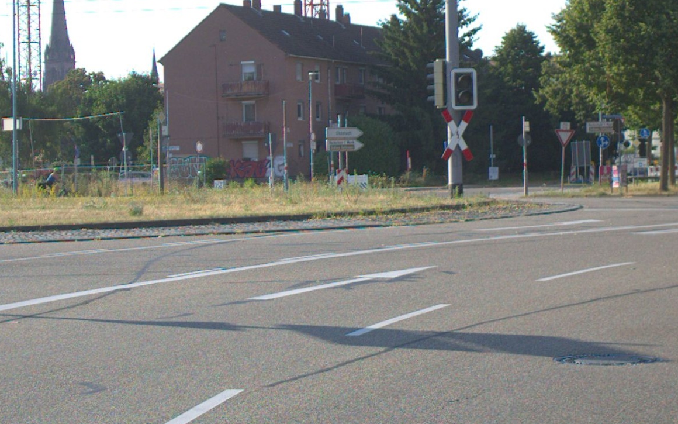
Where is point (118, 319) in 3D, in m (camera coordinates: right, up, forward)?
(-2.00, -0.98, 18.17)

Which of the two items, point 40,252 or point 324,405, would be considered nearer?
point 324,405

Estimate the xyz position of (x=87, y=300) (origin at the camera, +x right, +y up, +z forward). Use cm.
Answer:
(-253, -89, 2015)

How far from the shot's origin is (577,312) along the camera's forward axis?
18.6 metres

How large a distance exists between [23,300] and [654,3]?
6045 cm

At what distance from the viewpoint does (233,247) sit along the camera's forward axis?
29.0 metres

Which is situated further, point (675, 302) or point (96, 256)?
point (96, 256)

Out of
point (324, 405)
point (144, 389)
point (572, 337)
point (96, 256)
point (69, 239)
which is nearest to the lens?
point (324, 405)

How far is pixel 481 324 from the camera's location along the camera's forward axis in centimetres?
1752

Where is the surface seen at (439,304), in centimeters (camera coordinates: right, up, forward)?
(96, -88, 1935)

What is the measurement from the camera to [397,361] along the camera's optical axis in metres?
14.6

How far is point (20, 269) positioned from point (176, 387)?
1190 cm

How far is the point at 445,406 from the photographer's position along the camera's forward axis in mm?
12104

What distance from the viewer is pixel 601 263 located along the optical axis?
24.9m

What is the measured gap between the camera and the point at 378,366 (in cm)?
1443

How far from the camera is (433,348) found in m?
15.5

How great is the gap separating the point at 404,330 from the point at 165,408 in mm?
5150

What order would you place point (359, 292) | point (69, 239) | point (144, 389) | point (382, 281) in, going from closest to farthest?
1. point (144, 389)
2. point (359, 292)
3. point (382, 281)
4. point (69, 239)

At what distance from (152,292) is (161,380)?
299 inches

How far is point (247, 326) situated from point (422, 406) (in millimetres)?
5442

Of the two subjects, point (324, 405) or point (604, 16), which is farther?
point (604, 16)

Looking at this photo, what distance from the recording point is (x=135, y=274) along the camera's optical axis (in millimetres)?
23668

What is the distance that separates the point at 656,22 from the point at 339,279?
56617mm
